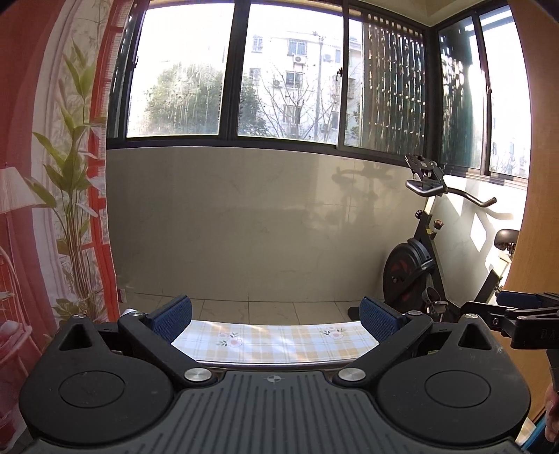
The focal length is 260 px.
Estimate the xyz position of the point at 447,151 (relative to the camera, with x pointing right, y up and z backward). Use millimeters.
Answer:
(1264, 626, -1540)

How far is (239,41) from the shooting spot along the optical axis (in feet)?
4.532

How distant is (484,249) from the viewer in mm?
1064

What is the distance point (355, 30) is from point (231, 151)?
4.391 ft

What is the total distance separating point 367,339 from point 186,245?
49.75 inches

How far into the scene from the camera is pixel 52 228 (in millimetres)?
620

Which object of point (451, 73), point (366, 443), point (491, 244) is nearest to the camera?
point (366, 443)

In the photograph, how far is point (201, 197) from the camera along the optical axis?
1515 mm

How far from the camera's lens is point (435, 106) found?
60.76 inches

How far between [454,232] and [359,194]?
0.666 meters

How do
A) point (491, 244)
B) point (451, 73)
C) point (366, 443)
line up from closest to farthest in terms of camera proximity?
point (366, 443)
point (491, 244)
point (451, 73)

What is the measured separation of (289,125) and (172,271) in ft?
4.024

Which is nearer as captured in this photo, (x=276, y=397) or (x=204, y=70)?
(x=276, y=397)

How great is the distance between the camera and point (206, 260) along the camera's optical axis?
161.8 cm

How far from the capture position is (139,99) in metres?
1.447

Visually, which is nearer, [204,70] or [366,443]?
[366,443]

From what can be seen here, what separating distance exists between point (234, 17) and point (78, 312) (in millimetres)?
1937

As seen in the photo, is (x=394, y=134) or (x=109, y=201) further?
(x=394, y=134)

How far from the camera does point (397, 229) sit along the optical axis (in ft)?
5.520

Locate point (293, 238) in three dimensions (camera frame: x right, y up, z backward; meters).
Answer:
(0.114, -0.016, -1.633)

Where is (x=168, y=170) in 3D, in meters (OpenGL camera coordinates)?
(-0.644, 0.399, -1.453)

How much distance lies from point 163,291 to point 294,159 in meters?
1.220

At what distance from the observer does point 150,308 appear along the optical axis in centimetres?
154.3
